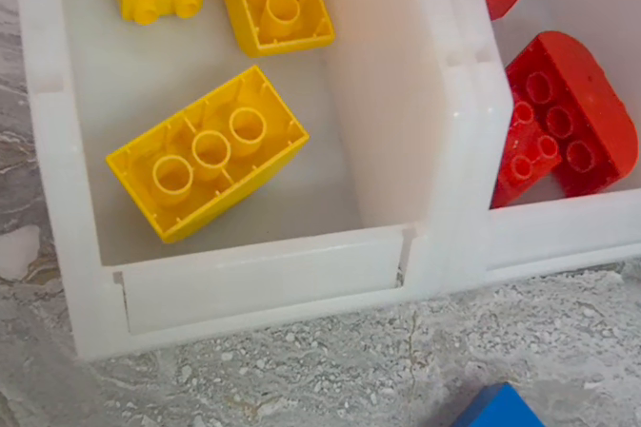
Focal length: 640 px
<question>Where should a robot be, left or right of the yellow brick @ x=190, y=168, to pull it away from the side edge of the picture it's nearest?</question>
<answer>Right</answer>
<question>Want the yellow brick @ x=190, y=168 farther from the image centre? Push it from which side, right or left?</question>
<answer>Right</answer>
